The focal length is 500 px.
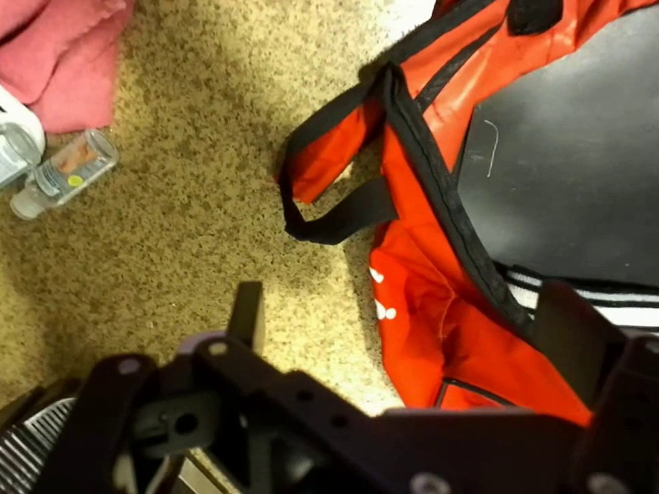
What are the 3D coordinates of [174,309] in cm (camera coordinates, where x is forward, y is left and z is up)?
(47.1, 14.8, -5.9)

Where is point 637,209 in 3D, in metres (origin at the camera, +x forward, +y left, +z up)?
(0.443, -0.263, 0.032)

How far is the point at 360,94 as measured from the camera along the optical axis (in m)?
0.392

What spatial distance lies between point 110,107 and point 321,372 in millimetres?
306

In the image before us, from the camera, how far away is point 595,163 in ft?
1.412

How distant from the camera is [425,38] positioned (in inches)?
13.38

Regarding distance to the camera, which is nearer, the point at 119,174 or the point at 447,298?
the point at 447,298

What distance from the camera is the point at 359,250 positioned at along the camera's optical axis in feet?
1.502

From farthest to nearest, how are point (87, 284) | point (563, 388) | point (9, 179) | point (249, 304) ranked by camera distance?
point (87, 284)
point (9, 179)
point (563, 388)
point (249, 304)

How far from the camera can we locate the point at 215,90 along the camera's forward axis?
41.4 cm

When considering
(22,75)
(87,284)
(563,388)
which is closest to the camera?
(563,388)

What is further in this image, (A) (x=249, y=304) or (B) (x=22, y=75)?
(B) (x=22, y=75)

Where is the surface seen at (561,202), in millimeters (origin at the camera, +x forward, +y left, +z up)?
(442, -198, 39)

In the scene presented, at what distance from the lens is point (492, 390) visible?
318 mm

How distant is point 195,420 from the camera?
113 mm

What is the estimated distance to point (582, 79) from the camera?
1.341 ft

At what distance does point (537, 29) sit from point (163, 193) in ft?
1.052

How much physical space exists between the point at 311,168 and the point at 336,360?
0.194 meters

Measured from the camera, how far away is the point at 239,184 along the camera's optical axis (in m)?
0.438

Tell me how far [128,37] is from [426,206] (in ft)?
0.897

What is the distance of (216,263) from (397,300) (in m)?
0.168

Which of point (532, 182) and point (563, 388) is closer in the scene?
point (563, 388)

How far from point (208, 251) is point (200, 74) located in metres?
0.153
